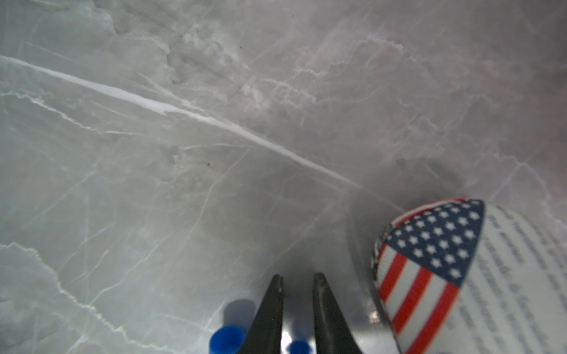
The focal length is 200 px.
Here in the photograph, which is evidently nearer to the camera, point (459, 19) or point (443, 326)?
point (443, 326)

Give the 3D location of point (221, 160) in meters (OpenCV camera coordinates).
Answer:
(-0.036, -0.006, 0.101)

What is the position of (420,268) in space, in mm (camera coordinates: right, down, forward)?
(44, 31, 69)

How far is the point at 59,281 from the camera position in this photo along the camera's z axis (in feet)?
0.340

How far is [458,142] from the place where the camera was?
0.309ft

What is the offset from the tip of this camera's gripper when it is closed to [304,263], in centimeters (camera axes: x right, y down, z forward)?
(0.6, -0.9, 0.2)

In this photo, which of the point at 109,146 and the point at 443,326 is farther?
the point at 109,146

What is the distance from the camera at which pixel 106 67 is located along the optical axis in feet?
0.347

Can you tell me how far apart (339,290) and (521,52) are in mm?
138

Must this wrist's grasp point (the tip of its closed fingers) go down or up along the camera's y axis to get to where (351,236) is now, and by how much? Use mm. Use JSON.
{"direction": "up", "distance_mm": 22}

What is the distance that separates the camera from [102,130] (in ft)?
0.344

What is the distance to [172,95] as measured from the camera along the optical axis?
0.339ft

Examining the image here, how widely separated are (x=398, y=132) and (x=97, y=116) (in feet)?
0.513

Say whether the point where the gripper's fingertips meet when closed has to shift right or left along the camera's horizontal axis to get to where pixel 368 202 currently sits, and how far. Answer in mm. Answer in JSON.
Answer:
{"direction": "right", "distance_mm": 36}

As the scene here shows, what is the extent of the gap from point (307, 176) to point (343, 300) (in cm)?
5.8

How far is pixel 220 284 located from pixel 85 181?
88 millimetres

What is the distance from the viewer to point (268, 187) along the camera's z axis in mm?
99

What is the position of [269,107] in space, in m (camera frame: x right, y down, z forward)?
(-0.011, -0.031, 0.100)

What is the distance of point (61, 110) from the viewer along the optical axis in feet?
0.349

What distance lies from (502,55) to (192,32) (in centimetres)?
15.5

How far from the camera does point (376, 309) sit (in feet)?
0.310

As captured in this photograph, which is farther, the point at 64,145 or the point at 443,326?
the point at 64,145

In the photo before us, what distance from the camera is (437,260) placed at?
0.067 m

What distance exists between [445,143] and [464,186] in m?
0.021

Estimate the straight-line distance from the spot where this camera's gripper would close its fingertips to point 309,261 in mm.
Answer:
13
